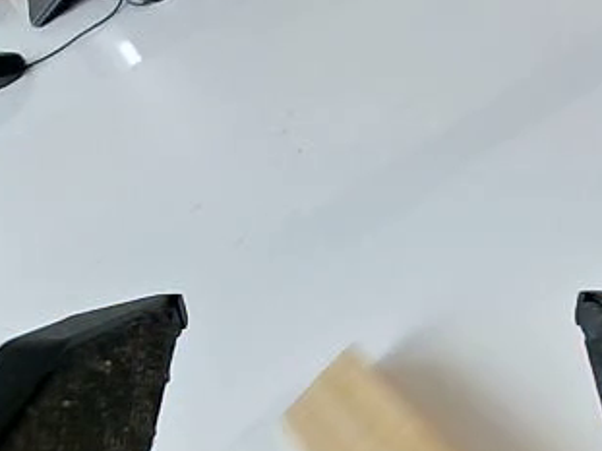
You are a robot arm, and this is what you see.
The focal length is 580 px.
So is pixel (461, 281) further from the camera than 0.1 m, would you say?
Yes
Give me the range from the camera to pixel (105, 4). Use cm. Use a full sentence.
From the viewpoint of this photo, pixel (105, 4) is 80.9 cm away.
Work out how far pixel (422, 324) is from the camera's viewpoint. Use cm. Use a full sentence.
The estimated depth of pixel (422, 324) from the camera is 22.1 cm.
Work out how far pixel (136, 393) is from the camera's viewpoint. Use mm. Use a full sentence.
The range from the camera to pixel (136, 393) is 86 mm.
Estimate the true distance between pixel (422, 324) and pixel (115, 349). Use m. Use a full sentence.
The 3D distance between pixel (422, 324) and pixel (115, 349) comes to 0.160 m.
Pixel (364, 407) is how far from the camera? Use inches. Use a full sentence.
Along the camera's viewing axis, pixel (364, 407) is 7.7 in out.
